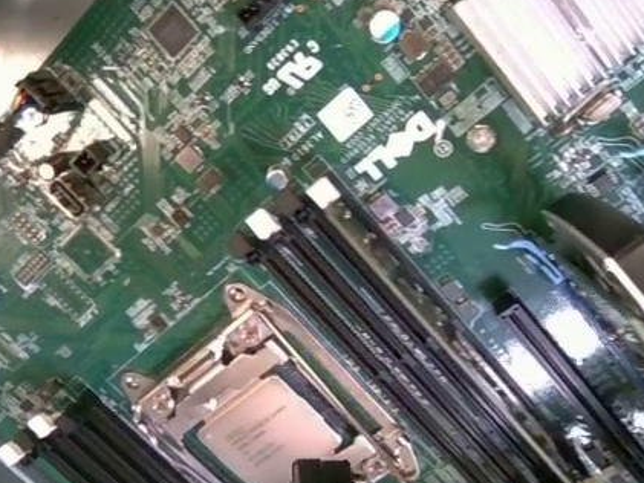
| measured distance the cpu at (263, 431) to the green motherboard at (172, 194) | 3.6 inches |
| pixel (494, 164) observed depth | 7.6 inches |
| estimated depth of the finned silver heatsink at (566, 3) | 6.7 inches |
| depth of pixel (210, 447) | 8.7 inches |
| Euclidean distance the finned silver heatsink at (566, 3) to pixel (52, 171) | 6.2 inches |
